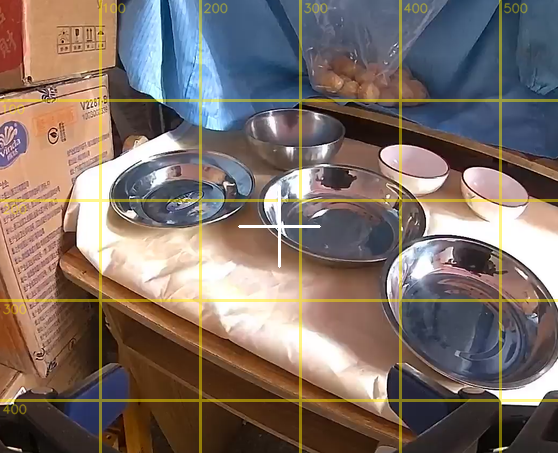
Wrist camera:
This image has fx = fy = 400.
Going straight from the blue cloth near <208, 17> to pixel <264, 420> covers 46.3 centimetres.
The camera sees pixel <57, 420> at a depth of 7.0 centimetres.
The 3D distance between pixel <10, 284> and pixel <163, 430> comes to 43.3 centimetres.
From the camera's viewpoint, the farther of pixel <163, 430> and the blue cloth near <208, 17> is pixel <163, 430>.
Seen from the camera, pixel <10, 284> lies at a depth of 30.5 centimetres.
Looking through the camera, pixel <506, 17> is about 41.4 centimetres away.
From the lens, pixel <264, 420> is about 32.8 centimetres away.
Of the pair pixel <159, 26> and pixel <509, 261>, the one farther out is pixel <159, 26>.
